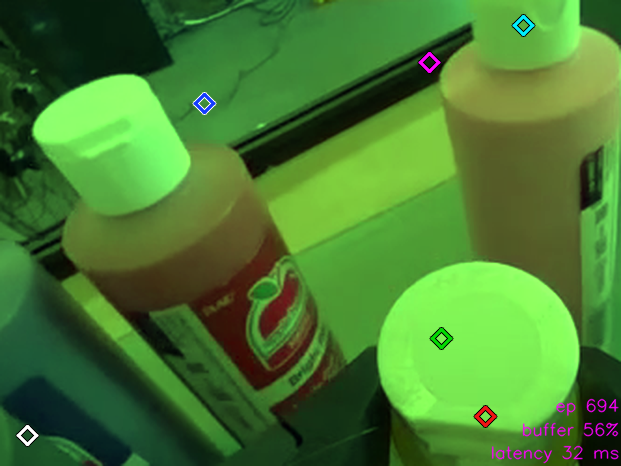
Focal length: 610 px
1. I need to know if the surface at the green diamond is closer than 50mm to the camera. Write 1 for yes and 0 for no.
0
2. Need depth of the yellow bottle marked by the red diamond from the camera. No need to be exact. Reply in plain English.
The estimated depth of the yellow bottle marked by the red diamond from the camera is 73mm.
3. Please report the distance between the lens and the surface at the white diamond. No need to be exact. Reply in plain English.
The scene depth at the surface at the white diamond is 130mm.
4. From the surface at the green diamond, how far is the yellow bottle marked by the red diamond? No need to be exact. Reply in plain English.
The distance of the surface at the green diamond from the yellow bottle marked by the red diamond is about 12mm.
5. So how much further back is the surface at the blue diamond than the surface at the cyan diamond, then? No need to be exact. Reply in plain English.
Measured from the camera, the surface at the blue diamond sits behind the surface at the cyan diamond by 2259mm.
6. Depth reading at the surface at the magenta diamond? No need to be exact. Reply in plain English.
The range from the camera to the surface at the magenta diamond is 421mm.
